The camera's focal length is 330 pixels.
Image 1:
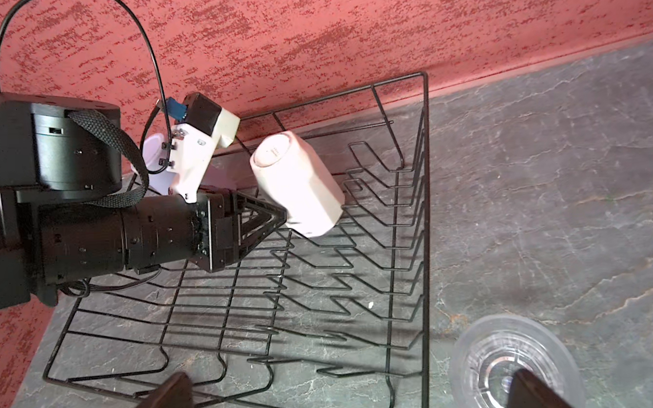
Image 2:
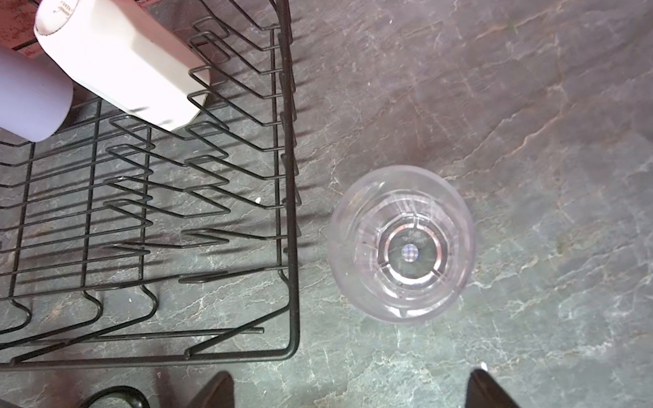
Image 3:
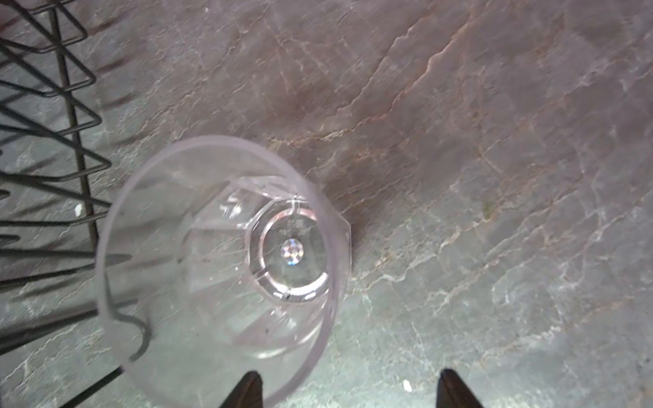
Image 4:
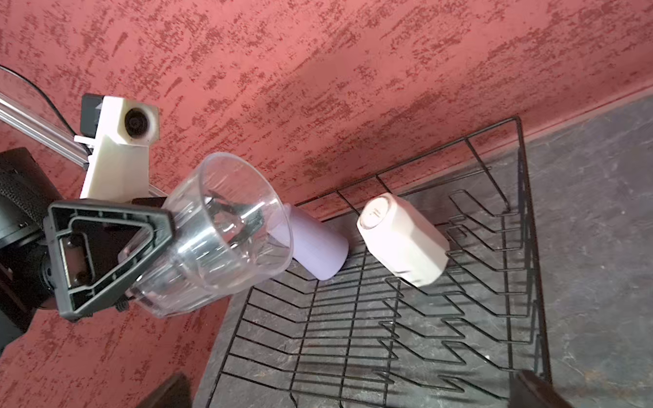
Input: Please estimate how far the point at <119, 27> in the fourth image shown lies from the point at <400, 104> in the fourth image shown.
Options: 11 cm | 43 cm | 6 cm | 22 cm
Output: 43 cm
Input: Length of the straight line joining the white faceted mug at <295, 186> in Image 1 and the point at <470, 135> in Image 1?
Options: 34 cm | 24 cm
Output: 24 cm
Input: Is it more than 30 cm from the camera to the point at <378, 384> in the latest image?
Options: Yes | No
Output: Yes
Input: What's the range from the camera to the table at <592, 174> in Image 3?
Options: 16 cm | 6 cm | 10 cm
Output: 16 cm
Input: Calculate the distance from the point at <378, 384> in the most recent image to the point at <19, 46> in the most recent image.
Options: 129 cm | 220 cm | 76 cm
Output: 76 cm
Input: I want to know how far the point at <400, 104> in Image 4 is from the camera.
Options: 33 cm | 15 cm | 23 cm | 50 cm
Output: 50 cm
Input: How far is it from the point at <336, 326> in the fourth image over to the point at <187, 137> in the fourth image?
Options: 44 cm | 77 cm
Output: 44 cm
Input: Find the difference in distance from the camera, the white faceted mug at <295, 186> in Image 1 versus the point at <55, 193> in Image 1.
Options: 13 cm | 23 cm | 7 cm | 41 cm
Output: 13 cm
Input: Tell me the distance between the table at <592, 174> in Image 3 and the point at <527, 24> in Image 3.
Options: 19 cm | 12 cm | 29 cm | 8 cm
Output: 8 cm
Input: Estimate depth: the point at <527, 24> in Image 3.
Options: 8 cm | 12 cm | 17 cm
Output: 17 cm
